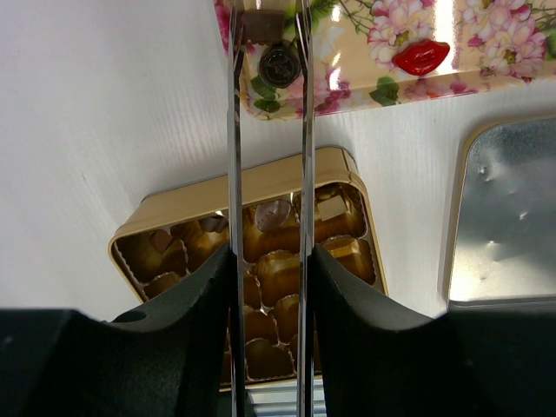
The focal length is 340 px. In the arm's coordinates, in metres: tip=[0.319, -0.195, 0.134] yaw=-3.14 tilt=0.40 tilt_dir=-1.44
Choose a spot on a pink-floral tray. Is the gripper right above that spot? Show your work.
Pink-floral tray: pixel (500, 39)
Spot straight below the gripper: (278, 188)
Offset right in the image ≈ 0.133 m
Offset up in the image ≈ 0.084 m
Image right, in the arm's axes = (cos(yaw), sin(yaw)) = (cos(-3.14), sin(-3.14)) = (-1.000, -0.002)
Image up, in the arm's axes = (-sin(yaw), cos(yaw)) = (0.002, -1.000)
Move = offset right × image right + offset up × image up = 0.133 × (-1.000, -0.002) + 0.084 × (0.002, -1.000) = (-0.133, -0.084) m
New position = tip + move = (0.319, -0.195) + (-0.133, -0.084) = (0.186, -0.279) m
Distance to move = √((-0.133)² + (-0.084)²) = 0.157 m
Lined up (within 0.02 m)? 0.157 ≥ 0.02, so no
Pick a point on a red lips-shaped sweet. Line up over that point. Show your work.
Red lips-shaped sweet: pixel (421, 56)
Spot straight below the gripper: (278, 188)
Offset right in the image ≈ 0.085 m
Offset up in the image ≈ 0.075 m
Image right, in the arm's axes = (cos(yaw), sin(yaw)) = (cos(-3.14), sin(-3.14)) = (-1.000, -0.002)
Image up, in the arm's axes = (-sin(yaw), cos(yaw)) = (0.002, -1.000)
Move = offset right × image right + offset up × image up = 0.085 × (-1.000, -0.002) + 0.075 × (0.002, -1.000) = (-0.085, -0.075) m
New position = tip + move = (0.319, -0.195) + (-0.085, -0.075) = (0.234, -0.270) m
Distance to move = √((-0.085)² + (-0.075)²) = 0.113 m
Lined up to begin with (within 0.02 m)? 0.113 ≥ 0.02, so no
